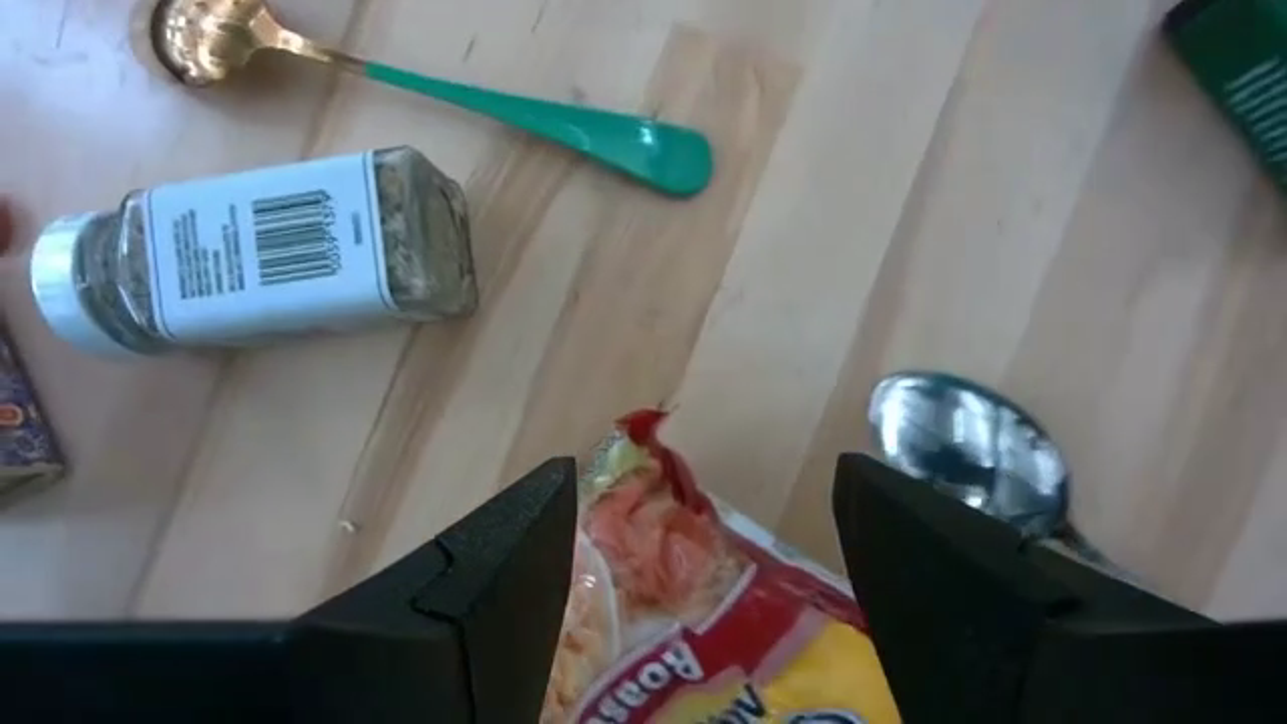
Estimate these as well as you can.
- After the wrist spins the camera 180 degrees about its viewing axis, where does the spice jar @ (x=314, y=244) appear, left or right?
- right
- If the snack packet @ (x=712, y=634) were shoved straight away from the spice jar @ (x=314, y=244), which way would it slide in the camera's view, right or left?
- right
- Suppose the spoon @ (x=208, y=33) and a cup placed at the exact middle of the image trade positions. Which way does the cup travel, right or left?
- left
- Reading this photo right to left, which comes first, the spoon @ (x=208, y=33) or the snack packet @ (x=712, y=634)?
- the snack packet
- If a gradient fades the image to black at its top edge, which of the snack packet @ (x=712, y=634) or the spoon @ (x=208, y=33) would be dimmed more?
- the spoon
